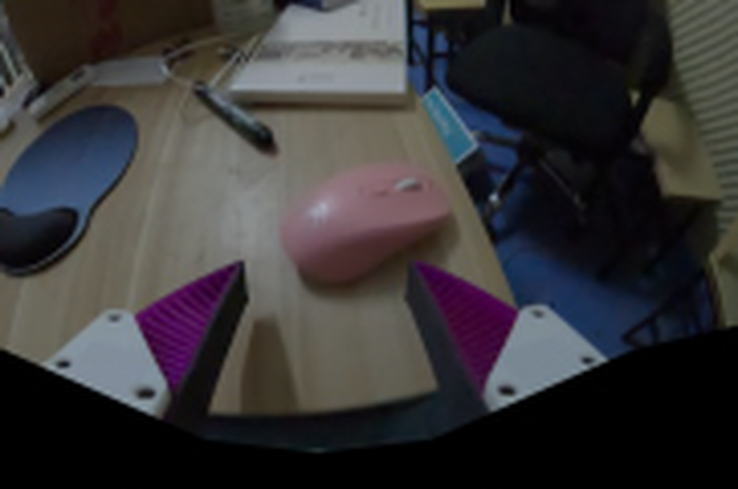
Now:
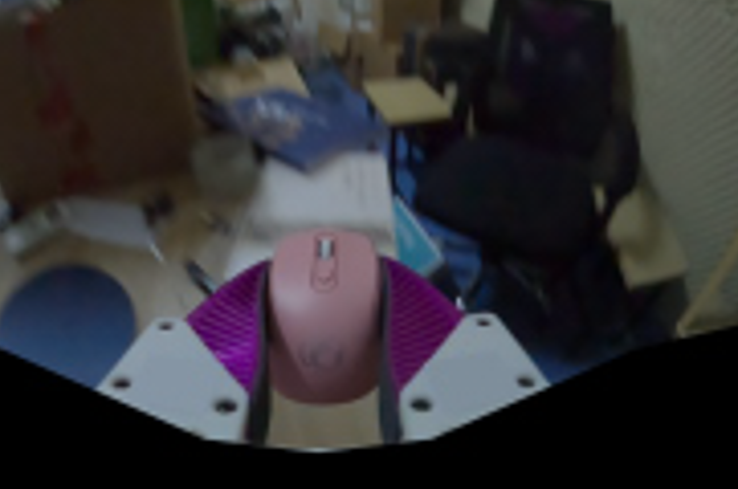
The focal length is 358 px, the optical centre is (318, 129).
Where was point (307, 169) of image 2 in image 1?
[325, 7]
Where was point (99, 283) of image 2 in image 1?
[111, 116]
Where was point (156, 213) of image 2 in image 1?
[175, 56]
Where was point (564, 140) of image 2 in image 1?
[601, 38]
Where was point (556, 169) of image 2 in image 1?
[592, 63]
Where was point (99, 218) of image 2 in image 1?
[122, 70]
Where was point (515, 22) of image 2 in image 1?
out of view
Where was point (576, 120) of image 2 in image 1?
[612, 19]
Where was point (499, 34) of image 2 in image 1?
out of view
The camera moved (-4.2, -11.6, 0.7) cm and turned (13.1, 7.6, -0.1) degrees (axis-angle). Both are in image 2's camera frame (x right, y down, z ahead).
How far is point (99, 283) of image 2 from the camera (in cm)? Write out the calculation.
Same point in image 1: (111, 116)
Lens distortion: too large to triangulate
Depth ≈ 33.2 cm
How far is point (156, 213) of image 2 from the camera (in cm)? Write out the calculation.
Same point in image 1: (175, 56)
Lens distortion: too large to triangulate
Depth ≈ 44.1 cm
